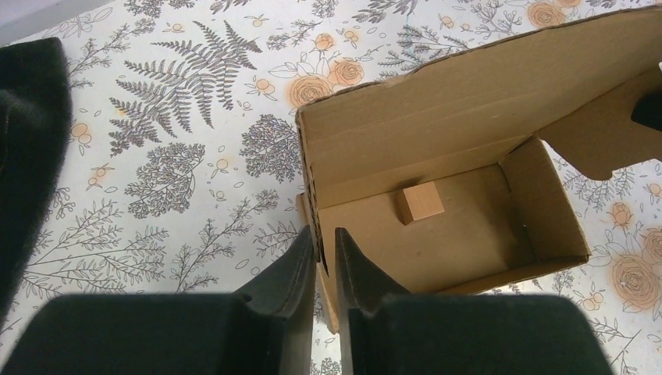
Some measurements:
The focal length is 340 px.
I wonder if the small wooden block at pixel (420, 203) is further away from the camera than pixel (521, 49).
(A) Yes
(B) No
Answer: (A) Yes
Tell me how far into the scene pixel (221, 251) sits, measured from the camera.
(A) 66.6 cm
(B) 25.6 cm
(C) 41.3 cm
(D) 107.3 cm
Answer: (B) 25.6 cm
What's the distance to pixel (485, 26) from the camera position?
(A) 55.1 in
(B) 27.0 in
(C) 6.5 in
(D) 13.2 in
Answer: (D) 13.2 in
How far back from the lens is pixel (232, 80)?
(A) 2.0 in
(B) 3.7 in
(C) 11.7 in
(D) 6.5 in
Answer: (C) 11.7 in
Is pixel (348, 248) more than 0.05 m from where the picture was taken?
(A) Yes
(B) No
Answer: (A) Yes
